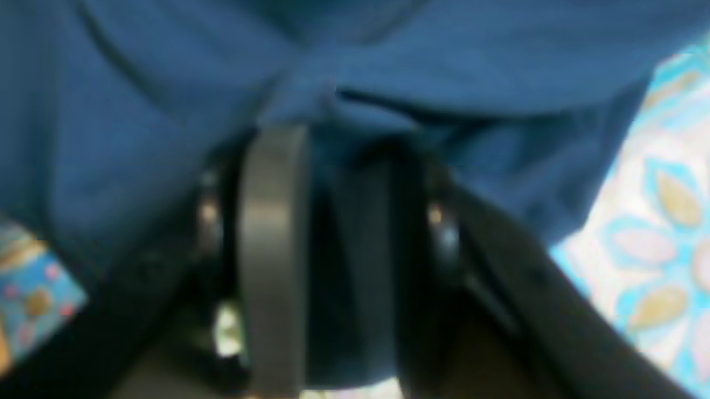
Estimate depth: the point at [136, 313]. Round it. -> Roughly 0.08 m
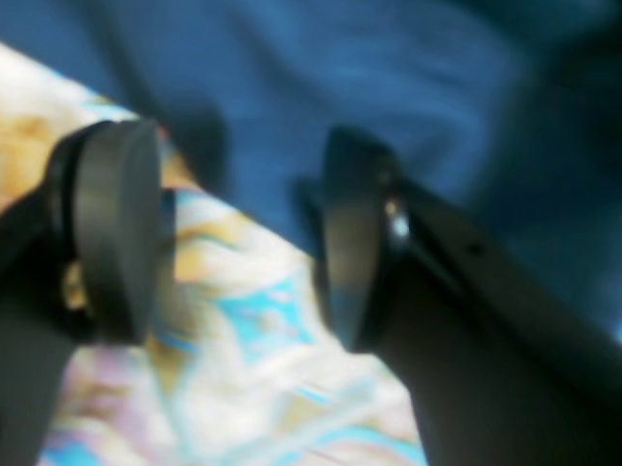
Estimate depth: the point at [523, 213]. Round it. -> Roughly 0.19 m
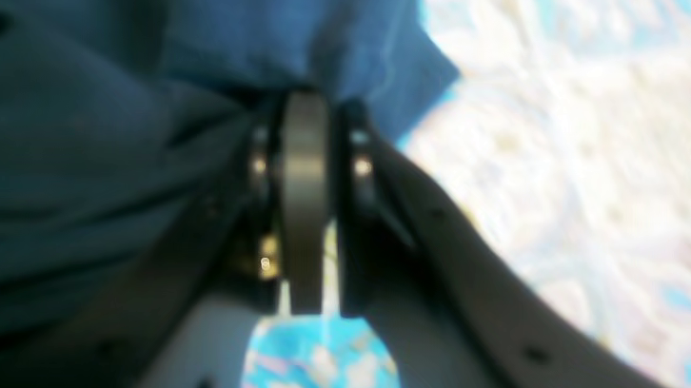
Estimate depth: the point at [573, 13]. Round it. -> Roughly 0.27 m
